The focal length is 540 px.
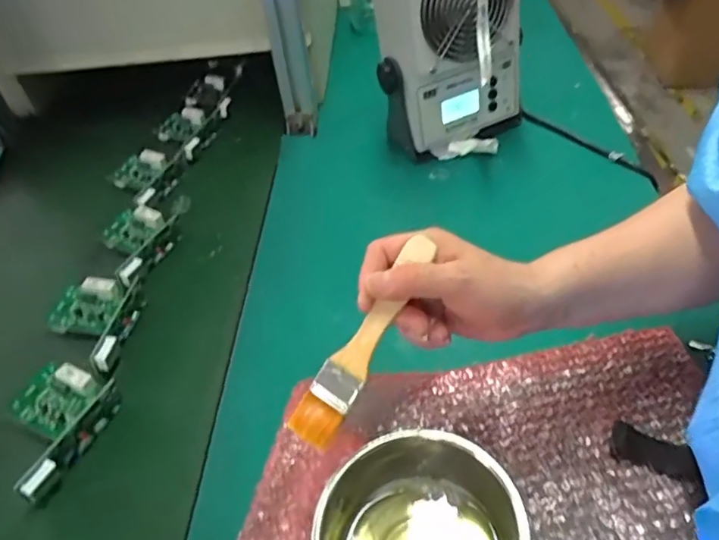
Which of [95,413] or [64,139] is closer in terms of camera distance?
[95,413]

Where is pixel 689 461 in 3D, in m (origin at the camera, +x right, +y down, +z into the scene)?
(0.239, 0.138, 0.377)

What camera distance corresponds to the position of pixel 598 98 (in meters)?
0.685

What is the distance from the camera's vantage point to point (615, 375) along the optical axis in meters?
0.437

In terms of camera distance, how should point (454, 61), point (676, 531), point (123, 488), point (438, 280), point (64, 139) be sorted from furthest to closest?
1. point (64, 139)
2. point (454, 61)
3. point (123, 488)
4. point (676, 531)
5. point (438, 280)

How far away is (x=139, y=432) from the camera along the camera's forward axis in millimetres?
477

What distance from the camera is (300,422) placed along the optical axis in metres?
0.332

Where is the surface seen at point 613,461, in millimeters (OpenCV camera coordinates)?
(189, 142, 389)

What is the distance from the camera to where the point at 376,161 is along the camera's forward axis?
0.668 m

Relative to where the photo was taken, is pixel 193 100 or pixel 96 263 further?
pixel 193 100

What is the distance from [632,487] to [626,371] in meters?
0.099

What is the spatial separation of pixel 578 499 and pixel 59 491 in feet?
1.293

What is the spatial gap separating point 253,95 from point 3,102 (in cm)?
35.3

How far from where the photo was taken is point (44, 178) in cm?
78.2

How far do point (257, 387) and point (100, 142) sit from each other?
1.823 ft

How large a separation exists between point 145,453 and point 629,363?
414mm

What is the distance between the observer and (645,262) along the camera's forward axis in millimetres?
352

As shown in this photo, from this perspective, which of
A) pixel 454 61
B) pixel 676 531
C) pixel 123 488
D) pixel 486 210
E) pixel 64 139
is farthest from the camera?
pixel 64 139

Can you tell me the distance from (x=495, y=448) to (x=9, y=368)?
0.619m

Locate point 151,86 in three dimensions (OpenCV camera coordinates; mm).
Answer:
(-315, -279, 840)

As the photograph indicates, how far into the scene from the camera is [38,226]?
0.759m

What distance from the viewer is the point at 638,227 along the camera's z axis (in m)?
0.369

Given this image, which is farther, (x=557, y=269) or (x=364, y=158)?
(x=364, y=158)
